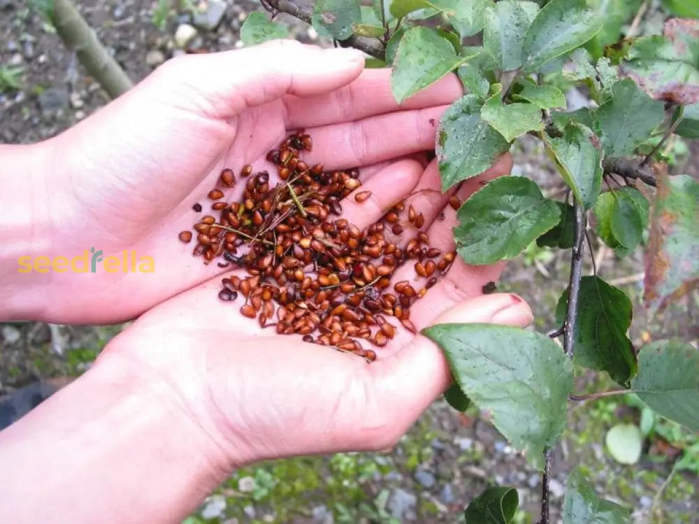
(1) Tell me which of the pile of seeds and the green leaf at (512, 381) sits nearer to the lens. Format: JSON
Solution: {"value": "green leaf"}
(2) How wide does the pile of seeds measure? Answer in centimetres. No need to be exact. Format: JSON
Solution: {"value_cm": 8}
